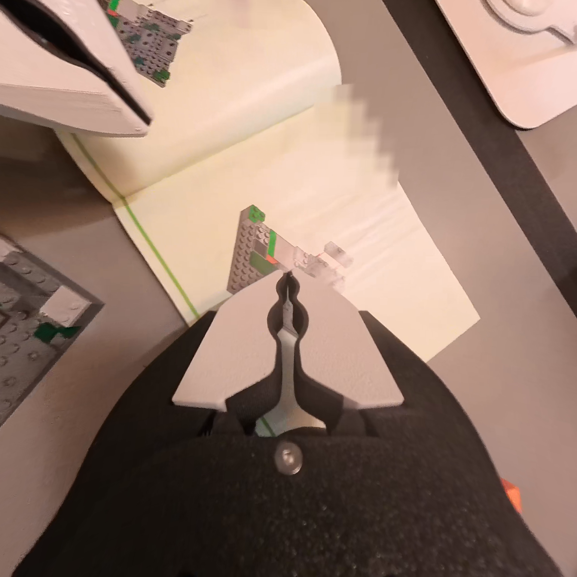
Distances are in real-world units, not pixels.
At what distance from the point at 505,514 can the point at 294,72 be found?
0.715 ft

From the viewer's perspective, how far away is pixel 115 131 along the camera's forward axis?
0.09 metres

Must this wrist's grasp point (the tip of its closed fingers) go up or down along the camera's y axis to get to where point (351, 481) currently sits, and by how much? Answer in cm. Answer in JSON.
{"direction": "down", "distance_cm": 4.5}

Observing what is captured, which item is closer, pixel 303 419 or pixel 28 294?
pixel 28 294

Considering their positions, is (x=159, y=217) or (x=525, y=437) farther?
(x=525, y=437)

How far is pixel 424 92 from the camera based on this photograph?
0.636 feet

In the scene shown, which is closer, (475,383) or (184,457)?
(184,457)

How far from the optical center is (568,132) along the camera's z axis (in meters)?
0.21

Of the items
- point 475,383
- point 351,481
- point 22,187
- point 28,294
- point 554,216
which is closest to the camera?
point 351,481

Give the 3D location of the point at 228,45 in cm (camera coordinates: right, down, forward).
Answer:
(-3.7, -14.9, 14.9)

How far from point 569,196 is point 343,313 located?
26.3 centimetres

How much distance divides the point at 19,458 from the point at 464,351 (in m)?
0.28

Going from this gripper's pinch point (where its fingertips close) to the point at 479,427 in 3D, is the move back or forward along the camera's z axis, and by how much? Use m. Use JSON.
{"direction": "forward", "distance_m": 0.031}

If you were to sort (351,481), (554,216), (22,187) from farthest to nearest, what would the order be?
(554,216)
(22,187)
(351,481)

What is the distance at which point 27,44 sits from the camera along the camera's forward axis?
0.07 metres

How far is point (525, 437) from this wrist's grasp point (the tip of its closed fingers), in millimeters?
217

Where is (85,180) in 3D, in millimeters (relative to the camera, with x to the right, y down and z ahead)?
(-125, -67, 149)

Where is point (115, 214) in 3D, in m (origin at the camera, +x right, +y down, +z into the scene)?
(-0.107, -0.046, 0.150)

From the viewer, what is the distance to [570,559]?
0.582ft

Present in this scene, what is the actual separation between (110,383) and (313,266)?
0.14m

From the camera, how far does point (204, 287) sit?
15.2cm

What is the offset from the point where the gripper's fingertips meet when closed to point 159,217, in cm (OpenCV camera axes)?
(-8.0, -3.6, 0.6)

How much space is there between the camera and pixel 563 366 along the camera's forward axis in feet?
0.63

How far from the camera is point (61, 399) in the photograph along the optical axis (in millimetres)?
137

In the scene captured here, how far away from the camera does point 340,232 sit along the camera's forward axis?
0.17 meters

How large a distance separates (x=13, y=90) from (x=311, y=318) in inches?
4.50

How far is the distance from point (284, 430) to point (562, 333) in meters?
0.23
